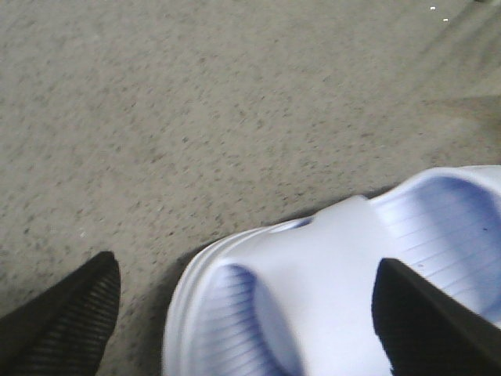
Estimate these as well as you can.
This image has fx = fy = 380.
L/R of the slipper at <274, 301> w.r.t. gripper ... Right.
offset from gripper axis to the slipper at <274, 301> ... Right by 0.011 m and down by 0.034 m.
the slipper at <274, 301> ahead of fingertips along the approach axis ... 0.033 m.
